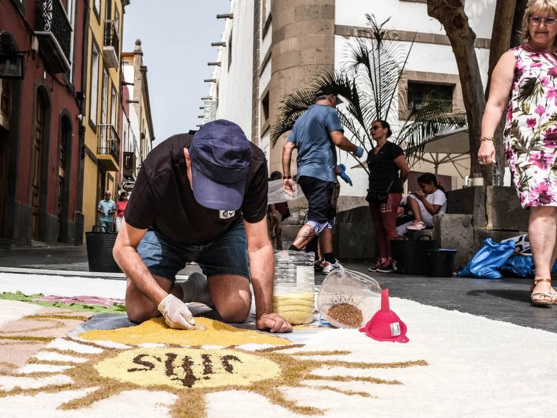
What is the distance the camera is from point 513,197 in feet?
23.6

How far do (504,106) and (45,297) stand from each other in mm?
3008

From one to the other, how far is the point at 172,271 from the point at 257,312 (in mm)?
573

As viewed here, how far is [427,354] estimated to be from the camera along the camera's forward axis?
2085mm

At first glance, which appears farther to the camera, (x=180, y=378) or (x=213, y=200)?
(x=213, y=200)

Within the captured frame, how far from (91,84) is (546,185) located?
17.5 meters

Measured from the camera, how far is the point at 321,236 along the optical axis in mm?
5948

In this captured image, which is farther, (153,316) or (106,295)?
(106,295)

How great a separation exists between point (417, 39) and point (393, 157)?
6.46m

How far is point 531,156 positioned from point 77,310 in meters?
2.71

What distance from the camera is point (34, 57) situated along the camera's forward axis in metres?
11.8

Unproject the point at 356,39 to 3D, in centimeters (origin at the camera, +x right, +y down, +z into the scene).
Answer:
(149, -325, 1217)

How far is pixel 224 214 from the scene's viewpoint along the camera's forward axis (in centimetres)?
225

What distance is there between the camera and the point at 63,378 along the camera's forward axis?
1553 millimetres

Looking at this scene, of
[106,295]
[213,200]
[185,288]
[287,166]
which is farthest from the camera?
[287,166]

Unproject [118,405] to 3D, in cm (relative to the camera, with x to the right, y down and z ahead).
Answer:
(-35, 43, 133)

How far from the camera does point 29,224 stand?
11.6 meters

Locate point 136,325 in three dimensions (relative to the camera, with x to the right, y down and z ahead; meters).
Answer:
(-0.60, 0.49, 2.61)

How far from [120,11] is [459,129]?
1924 centimetres

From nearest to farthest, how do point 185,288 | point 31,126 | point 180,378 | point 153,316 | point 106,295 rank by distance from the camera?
1. point 180,378
2. point 153,316
3. point 185,288
4. point 106,295
5. point 31,126

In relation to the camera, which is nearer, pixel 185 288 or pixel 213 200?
pixel 213 200

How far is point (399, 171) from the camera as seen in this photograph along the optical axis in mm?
7022

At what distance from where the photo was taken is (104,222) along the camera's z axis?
15.6 meters
